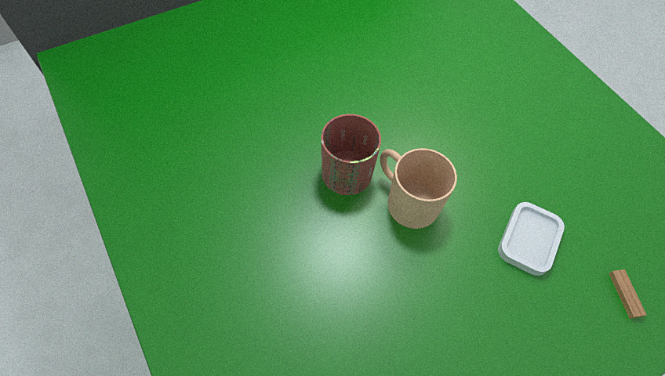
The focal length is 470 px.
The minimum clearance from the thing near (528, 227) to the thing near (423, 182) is 0.092 m.
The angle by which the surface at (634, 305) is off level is 1°.
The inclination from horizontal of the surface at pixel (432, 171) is 88°.
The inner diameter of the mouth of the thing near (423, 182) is 0.076 m.
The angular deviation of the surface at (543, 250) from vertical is 89°.
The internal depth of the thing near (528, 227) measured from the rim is 0.008 m.
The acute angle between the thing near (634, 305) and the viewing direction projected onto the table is 12°.
